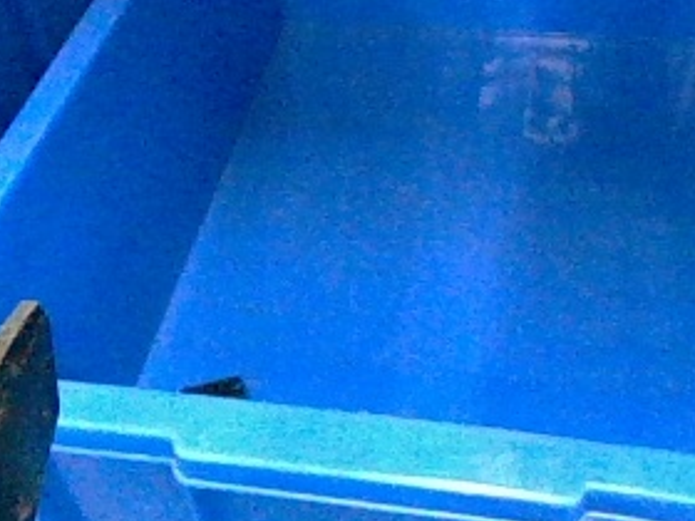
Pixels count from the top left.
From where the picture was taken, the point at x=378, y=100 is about 69.6 cm away.
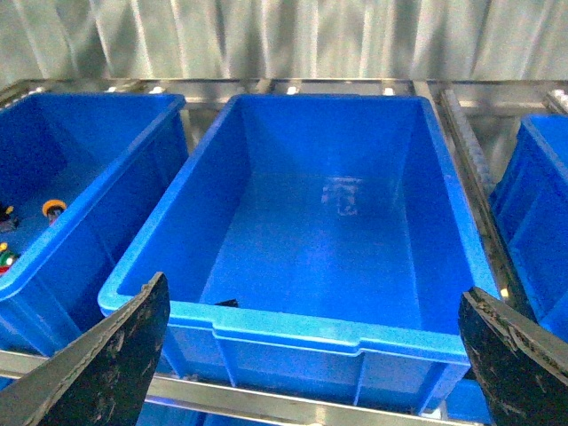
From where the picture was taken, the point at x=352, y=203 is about 68.5 cm away.
